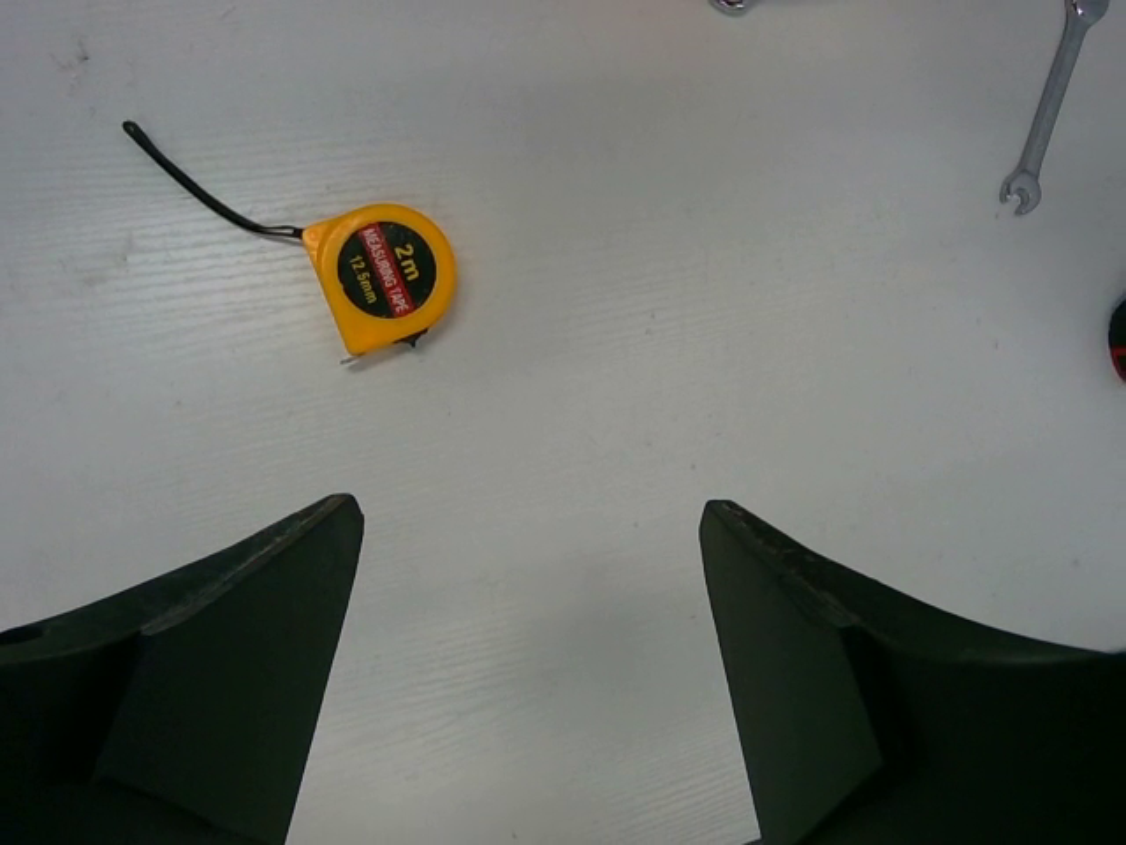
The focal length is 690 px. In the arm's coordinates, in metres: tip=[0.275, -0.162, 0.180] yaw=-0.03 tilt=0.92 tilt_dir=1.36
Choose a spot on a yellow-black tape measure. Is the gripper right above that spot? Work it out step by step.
Yellow-black tape measure: pixel (382, 275)
Going straight down, the gripper lands at: (462, 475)
Offset right in the picture ≈ -0.035 m
Offset up in the picture ≈ 0.084 m
Picture right, in the arm's axes = (cos(yaw), sin(yaw)) = (cos(-0.03), sin(-0.03)) = (1.000, -0.030)
Picture up, in the arm's axes = (-sin(yaw), cos(yaw)) = (0.030, 1.000)
Move = offset right · picture right + offset up · picture up = -0.035 · (1.000, -0.030) + 0.084 · (0.030, 1.000) = (-0.032, 0.085) m
Target = tip + move = (0.275, -0.162) + (-0.032, 0.085) = (0.243, -0.077) m
Distance to move = √((-0.032)² + 0.085²) = 0.091 m
Lined up (within 0.02 m)? 0.091 ≥ 0.02, so no
